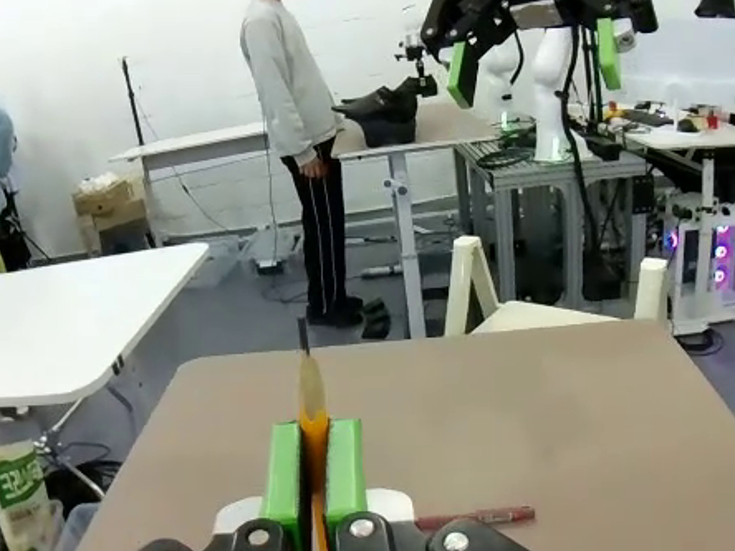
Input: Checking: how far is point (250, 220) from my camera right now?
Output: Point (250, 220) sits about 4076 millimetres away.
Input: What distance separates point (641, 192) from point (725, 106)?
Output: Around 543 millimetres.
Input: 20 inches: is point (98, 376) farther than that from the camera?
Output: yes
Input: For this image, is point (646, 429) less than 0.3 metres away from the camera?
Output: no
